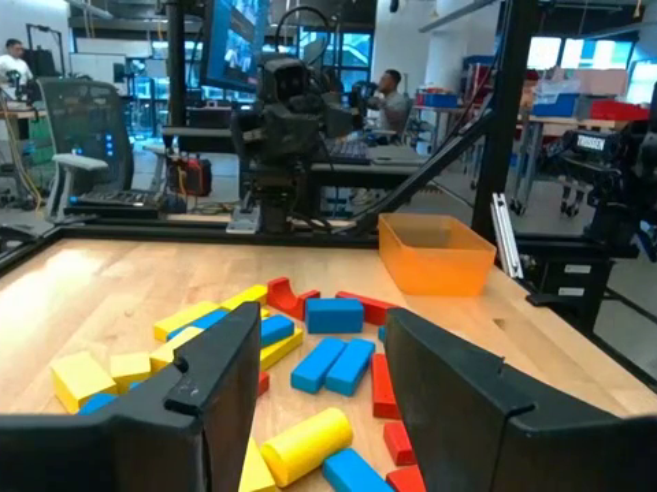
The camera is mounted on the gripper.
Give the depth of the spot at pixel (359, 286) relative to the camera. Roughly 24.3in from the viewpoint.
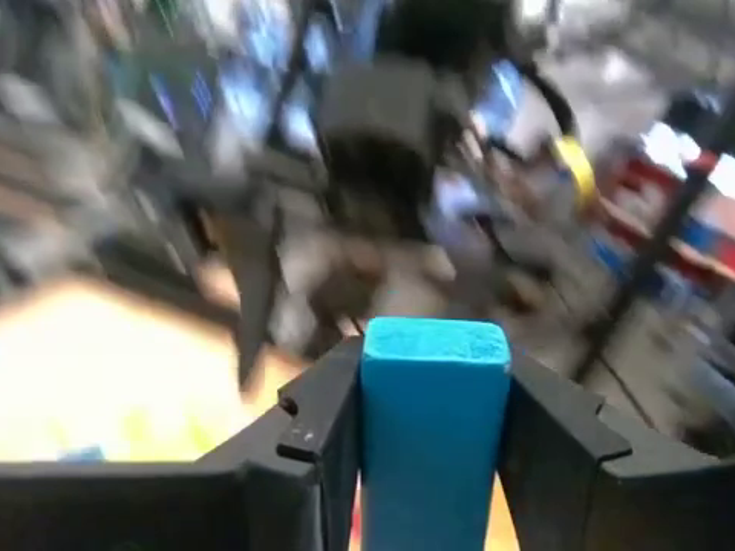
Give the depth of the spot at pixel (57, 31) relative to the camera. Roughly 141.9in from the viewpoint.
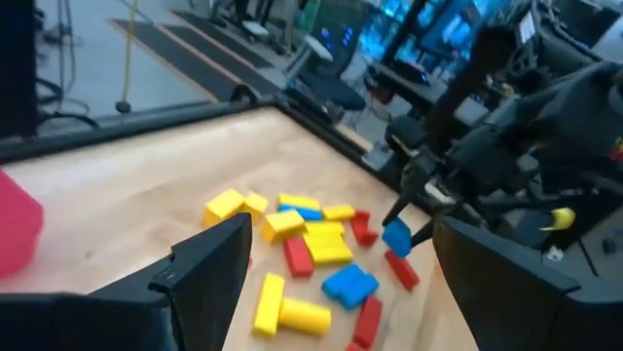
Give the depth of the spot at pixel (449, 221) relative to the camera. Roughly 4.0in from the viewpoint.
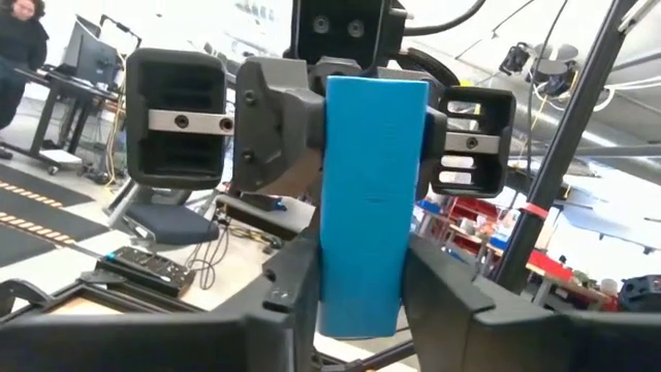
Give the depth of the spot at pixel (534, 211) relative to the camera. Roughly 23.4in from the viewpoint.
